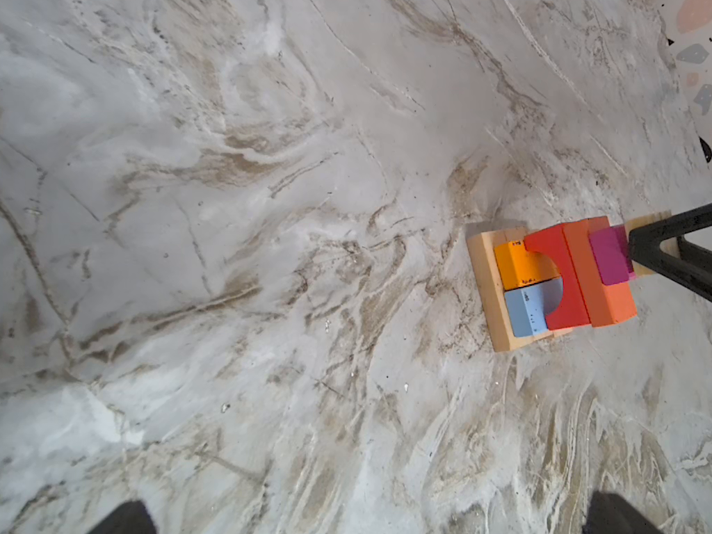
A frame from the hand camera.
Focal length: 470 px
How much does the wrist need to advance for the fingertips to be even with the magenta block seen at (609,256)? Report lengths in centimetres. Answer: Around 17.8 cm
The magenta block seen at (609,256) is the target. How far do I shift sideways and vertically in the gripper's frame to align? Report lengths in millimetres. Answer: 136 mm right and 32 mm down
